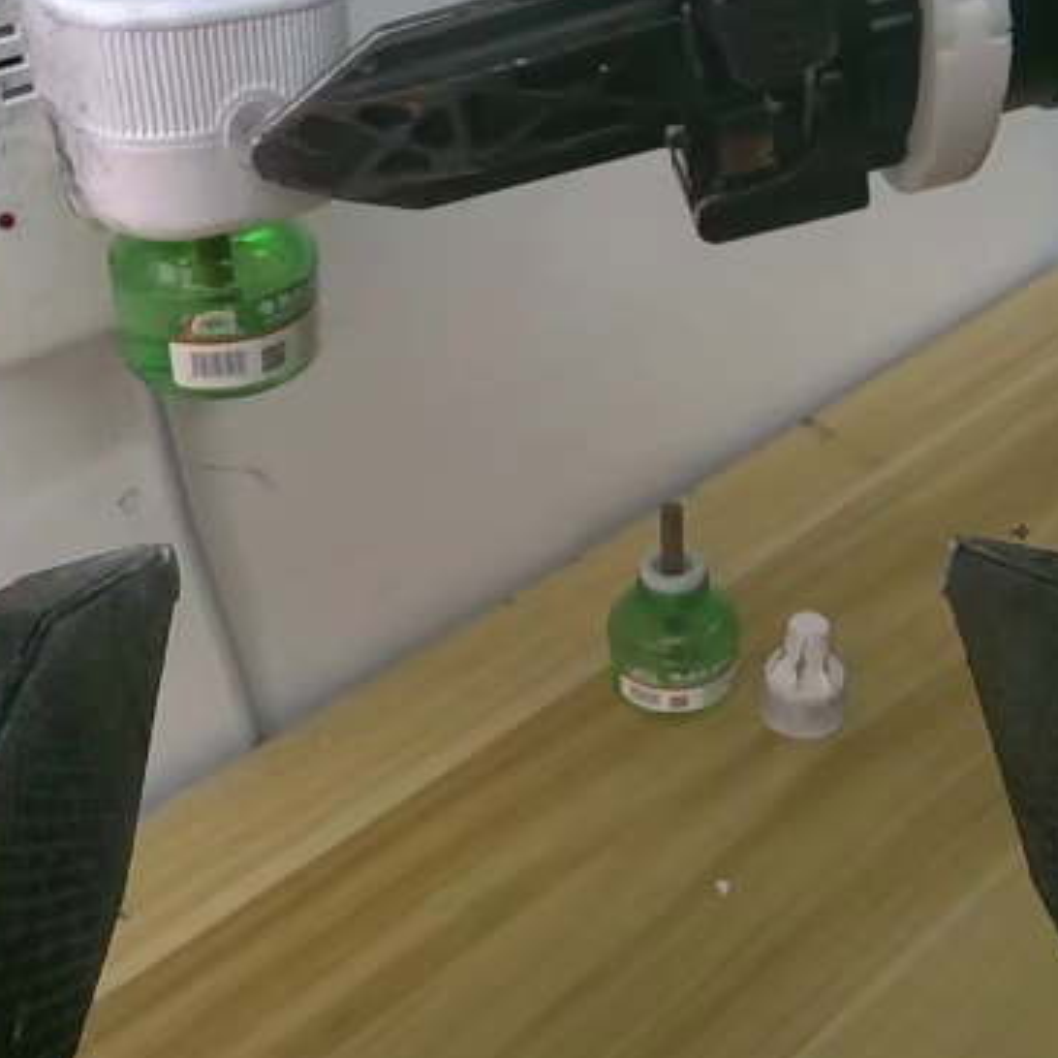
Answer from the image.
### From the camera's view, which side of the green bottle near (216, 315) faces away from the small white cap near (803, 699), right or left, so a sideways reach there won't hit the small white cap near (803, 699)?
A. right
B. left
B

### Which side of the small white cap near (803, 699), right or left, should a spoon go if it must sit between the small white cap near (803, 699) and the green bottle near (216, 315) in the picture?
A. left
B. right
A

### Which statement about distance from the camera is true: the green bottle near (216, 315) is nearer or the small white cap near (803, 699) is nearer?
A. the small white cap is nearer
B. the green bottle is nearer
B

